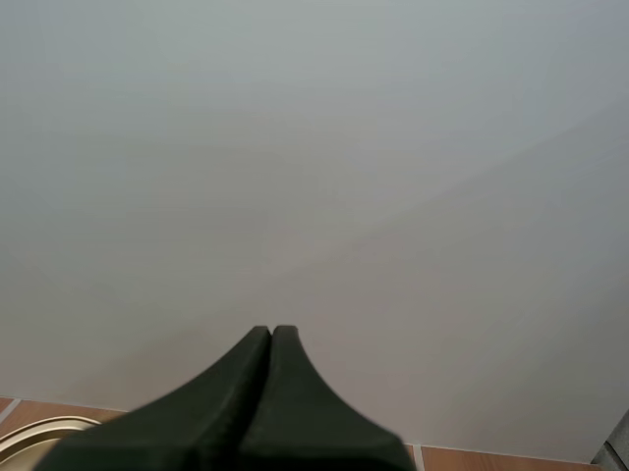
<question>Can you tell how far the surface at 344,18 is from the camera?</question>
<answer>Roughly 30.8 centimeters from the viewpoint.</answer>
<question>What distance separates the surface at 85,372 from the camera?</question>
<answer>It's 54.5 centimeters away.</answer>
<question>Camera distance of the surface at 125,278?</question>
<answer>I'd estimate 45.6 centimeters.</answer>
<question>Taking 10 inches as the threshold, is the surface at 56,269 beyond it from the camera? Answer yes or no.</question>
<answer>Yes</answer>
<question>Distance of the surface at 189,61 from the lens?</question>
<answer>Estimated at 33.3 centimeters.</answer>
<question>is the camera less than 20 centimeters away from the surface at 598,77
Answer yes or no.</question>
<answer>No</answer>
